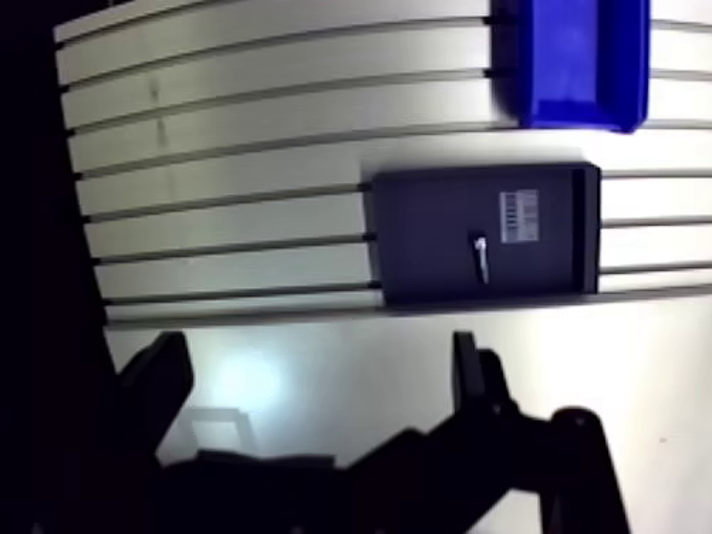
[INFO] estimated width of the white barcode label: 0.036 meters
[INFO] 3D distance between the white barcode label at pixel (518,200) and the blue bin at pixel (584,36): 0.173 meters
[INFO] the white barcode label z-depth: 0.506 meters
